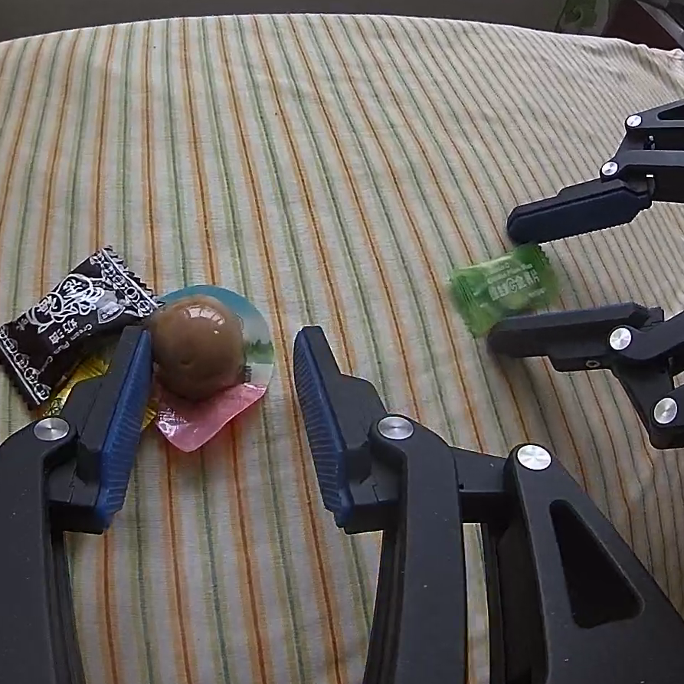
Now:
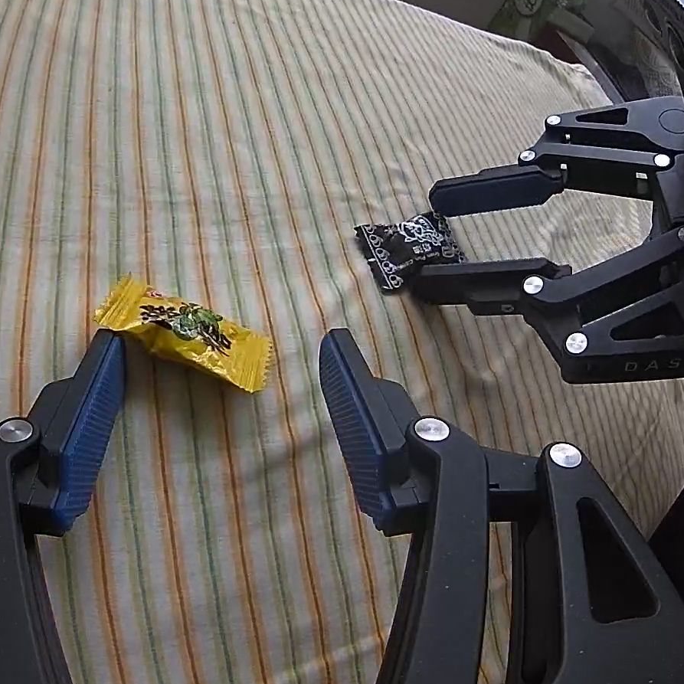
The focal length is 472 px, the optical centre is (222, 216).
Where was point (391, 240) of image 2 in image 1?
moved
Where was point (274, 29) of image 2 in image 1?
[329, 111]
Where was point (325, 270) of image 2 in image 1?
hidden
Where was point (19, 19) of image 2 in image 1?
[9, 165]
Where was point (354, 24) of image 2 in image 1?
[428, 75]
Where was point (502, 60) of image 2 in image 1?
[602, 73]
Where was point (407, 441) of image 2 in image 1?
on the gripper
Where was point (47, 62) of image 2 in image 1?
[41, 228]
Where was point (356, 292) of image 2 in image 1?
hidden
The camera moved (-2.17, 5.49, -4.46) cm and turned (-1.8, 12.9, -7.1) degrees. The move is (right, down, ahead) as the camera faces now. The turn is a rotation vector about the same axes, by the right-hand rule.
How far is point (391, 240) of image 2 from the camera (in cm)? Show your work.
Match in image 1: it moved, so can't triangulate
Depth by eye ≈ 17.8 cm
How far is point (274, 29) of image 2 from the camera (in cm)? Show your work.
Match in image 1: (329, 111)
Lens distortion: too large to triangulate
Depth by eye ≈ 24.5 cm
